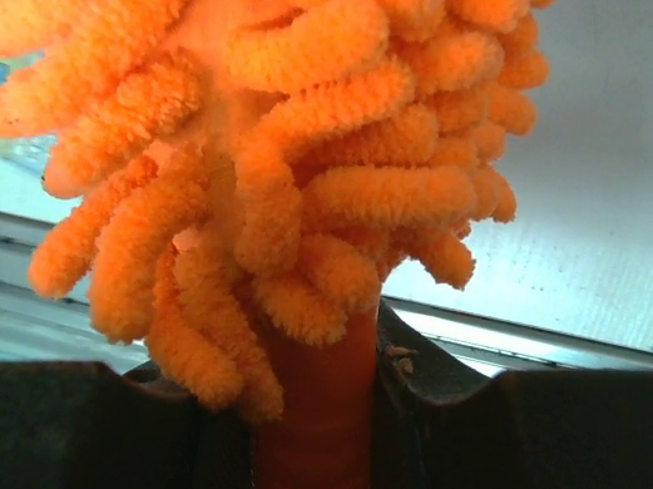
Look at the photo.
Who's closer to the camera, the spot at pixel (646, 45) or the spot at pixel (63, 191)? The spot at pixel (63, 191)
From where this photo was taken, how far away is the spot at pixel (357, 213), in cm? 7.0 centimeters
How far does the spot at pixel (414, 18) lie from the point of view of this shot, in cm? 6.2 centimeters
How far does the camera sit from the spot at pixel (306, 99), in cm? 6.6 centimeters
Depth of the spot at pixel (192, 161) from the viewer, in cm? 7.0 centimeters
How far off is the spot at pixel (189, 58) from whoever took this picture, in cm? 6.7 centimeters
